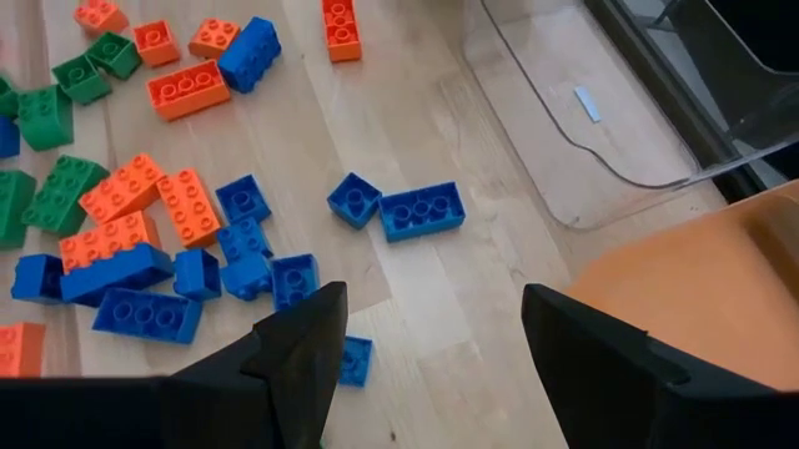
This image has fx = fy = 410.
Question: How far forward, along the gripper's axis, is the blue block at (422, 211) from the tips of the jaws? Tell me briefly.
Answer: The blue block at (422, 211): 21.8cm.

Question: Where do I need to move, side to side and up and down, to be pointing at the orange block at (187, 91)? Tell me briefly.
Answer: 20.2cm to the left and 4.2cm up, then it's aligned.

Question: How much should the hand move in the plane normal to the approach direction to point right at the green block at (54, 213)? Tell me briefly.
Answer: Move the gripper 28.6cm to the left and 4.6cm down.

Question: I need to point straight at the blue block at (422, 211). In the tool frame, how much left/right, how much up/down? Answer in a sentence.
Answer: It's 0.6cm to the right and 4.9cm down in the gripper's frame.

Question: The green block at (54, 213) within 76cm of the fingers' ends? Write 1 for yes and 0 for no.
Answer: 1

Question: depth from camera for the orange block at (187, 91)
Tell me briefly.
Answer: About 35.9cm from the camera.

